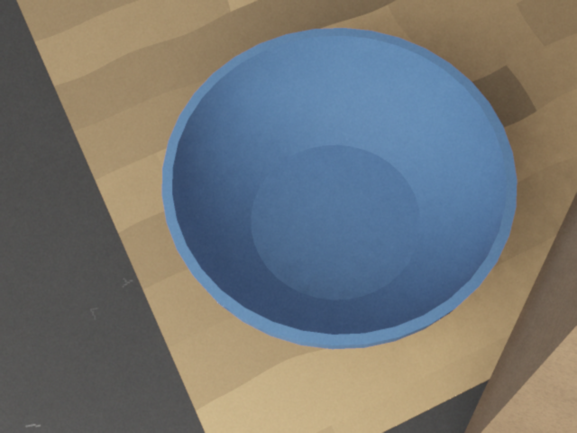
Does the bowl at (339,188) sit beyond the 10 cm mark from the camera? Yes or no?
Yes.
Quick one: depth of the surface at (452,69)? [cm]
Approx. 27.4 cm.
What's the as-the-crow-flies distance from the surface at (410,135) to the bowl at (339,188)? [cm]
Approx. 2.9 cm.
